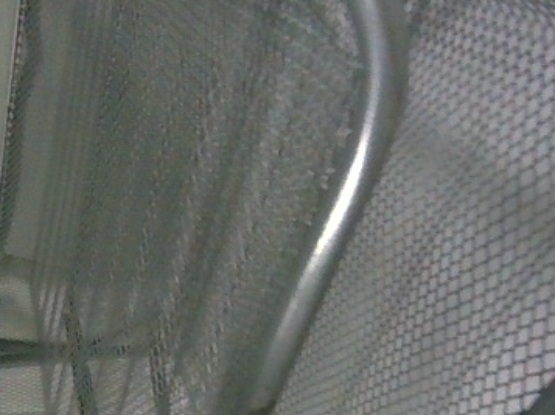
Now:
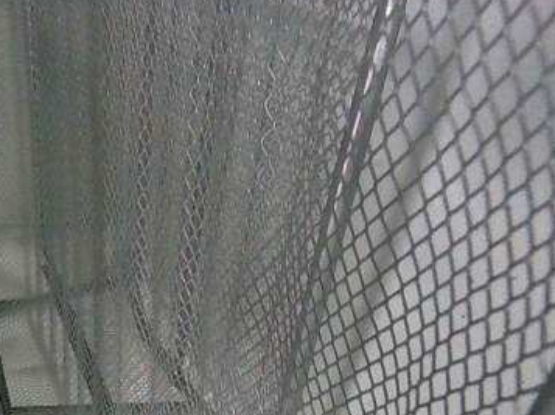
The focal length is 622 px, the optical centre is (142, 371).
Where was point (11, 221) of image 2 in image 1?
[41, 259]
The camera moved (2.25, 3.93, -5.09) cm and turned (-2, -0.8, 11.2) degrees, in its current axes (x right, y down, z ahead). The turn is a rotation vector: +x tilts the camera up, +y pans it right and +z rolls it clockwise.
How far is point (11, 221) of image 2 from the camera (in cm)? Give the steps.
In image 1: (41, 259)
Lens distortion: small
With the camera's turn undone = (41, 259) rotated by (2, 0.8, -11.2) degrees = (27, 258)
Shift in y = 258 - 221 = 37 px
Pixels from centre = 258 - 371 = -113 px
Depth = (focal length * move down - pixels from centre * move ahead) / shift = (622 * 3.93 - (-113) * (-5.09)) / 37 = (2444.46 - 575.17) / 37 = 1869.29 / 37 = 50.5 cm
